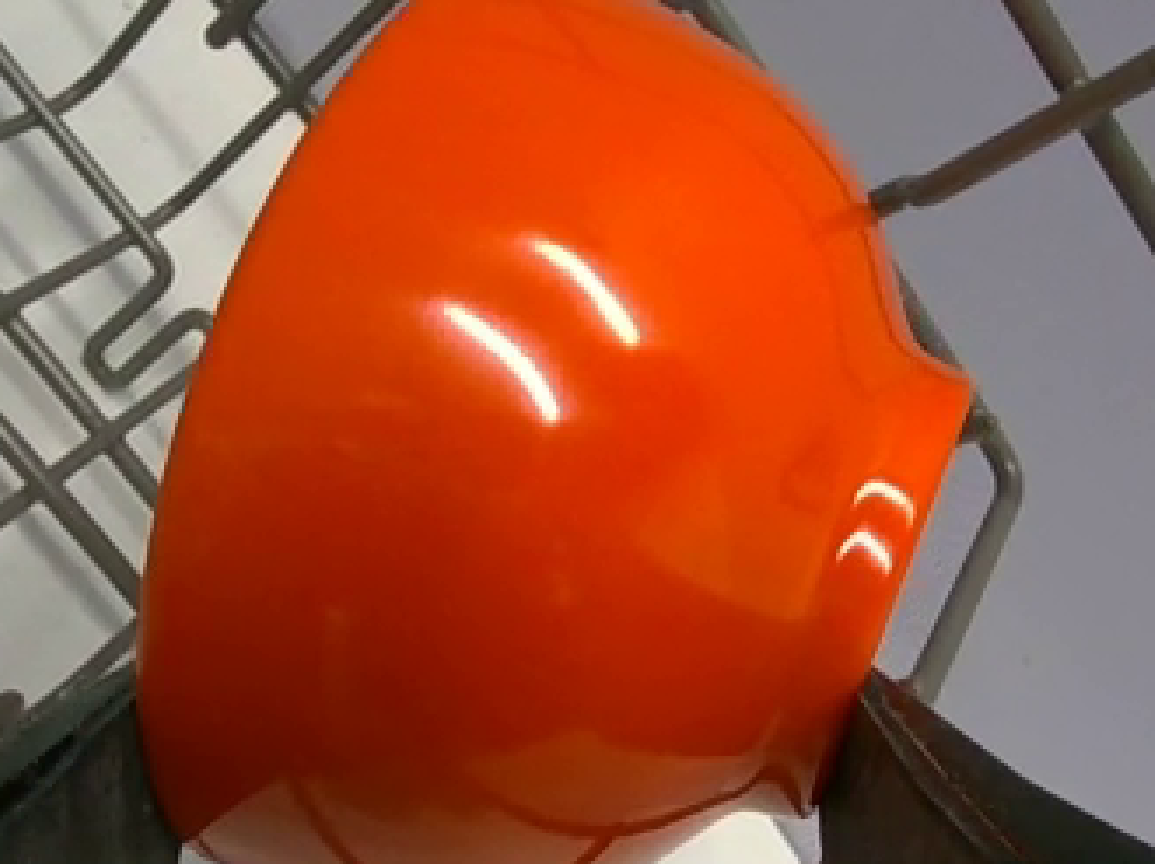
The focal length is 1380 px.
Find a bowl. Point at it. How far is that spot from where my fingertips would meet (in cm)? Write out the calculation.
Where the fingertips would meet: at (499, 688), depth ≈ 14.9 cm
Bowl: at (565, 445), depth ≈ 10.7 cm
Forward = object depth − fingertip depth = 10.7 − 14.9 = -4.2 cm
Right of the fingertips ≈ 0.7 cm
Down from the fingertips ≈ -2.4 cm
Distance = √(forward² + right² + down²) = √((-4.2)² + 0.7² + (-2.4)²) = 4.9 cm
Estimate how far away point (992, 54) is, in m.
0.271
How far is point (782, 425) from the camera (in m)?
0.118
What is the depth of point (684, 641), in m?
0.115
